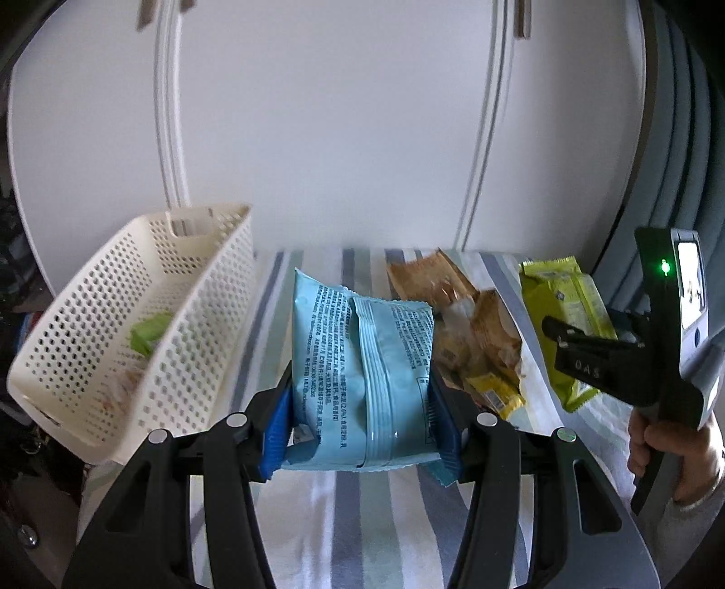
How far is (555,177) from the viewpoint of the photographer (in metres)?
0.373

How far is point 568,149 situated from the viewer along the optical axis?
0.336 meters

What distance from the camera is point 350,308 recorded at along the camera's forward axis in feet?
0.366

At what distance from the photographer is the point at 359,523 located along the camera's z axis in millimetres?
150

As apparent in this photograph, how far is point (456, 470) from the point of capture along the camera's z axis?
64 mm

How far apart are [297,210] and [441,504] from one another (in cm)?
37.7

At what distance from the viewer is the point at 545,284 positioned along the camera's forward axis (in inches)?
8.18

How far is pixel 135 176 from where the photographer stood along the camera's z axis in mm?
276

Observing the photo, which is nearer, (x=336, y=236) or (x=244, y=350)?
(x=244, y=350)

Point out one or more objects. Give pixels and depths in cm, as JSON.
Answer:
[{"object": "white perforated basket", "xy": [181, 326], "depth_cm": 15.4}, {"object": "striped cloth", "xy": [363, 521], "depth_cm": 15.1}, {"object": "light blue snack bag", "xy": [363, 363], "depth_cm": 9.6}]

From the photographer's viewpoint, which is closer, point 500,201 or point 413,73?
point 413,73

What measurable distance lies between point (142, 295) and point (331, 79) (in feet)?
1.216

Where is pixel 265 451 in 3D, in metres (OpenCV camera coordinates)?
(-0.027, 0.044, 0.067)

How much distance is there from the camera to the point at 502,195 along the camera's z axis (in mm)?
393

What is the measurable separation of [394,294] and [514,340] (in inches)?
6.59

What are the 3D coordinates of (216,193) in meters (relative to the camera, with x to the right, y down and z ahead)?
(-0.195, -0.142, 0.329)

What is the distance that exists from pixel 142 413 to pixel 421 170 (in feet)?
1.317

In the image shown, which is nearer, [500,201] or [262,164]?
[262,164]
